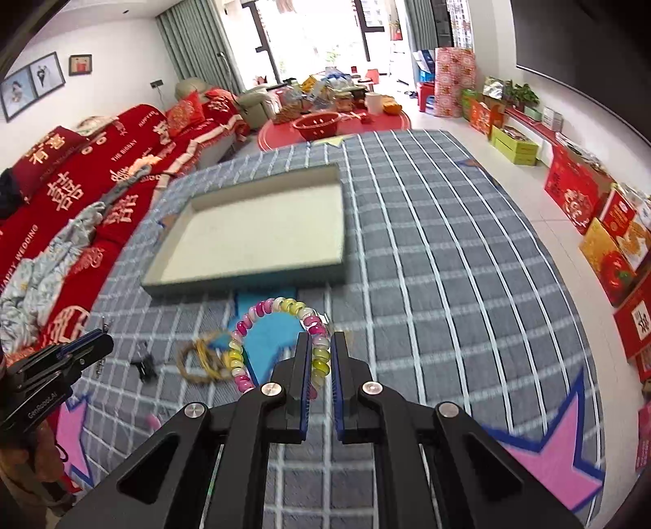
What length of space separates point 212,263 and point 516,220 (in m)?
0.43

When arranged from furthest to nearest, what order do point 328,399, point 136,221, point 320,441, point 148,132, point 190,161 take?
point 148,132
point 190,161
point 136,221
point 328,399
point 320,441

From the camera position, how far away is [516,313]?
19.4cm

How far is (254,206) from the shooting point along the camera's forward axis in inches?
15.41

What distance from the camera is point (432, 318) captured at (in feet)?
0.72

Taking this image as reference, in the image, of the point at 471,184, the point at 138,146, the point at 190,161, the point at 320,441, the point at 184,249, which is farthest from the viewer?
the point at 138,146

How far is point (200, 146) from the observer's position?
1414 mm

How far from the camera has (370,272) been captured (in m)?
0.27

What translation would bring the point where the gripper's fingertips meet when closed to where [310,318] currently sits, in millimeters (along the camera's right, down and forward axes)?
(-6, -15, 3)

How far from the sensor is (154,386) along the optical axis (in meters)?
0.23

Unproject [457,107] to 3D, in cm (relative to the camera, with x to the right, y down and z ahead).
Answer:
(138.0, -170.0, 176.8)

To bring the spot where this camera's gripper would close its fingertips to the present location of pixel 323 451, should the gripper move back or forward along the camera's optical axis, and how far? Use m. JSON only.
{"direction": "forward", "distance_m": 0.037}

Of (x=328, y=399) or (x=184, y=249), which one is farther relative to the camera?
(x=184, y=249)

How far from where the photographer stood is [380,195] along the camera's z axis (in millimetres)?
347

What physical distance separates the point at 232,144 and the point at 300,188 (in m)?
2.13

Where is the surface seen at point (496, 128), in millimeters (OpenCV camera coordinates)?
(1355, -1144, 1289)

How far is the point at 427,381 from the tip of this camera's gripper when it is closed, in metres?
0.12

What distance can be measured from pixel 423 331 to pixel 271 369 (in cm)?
14.5

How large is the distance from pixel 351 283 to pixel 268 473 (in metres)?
0.20

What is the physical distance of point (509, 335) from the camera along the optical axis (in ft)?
0.61

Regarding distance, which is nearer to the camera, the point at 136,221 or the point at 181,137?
the point at 136,221

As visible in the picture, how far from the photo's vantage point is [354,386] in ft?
0.24

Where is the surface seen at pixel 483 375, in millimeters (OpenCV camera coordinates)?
(144, 85, 172)

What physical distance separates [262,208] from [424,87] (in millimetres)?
2664

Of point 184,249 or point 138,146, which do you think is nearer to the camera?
point 184,249

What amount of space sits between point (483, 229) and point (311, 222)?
231mm

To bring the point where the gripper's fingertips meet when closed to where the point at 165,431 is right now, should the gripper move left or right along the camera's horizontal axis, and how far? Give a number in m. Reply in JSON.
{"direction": "left", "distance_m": 0.042}
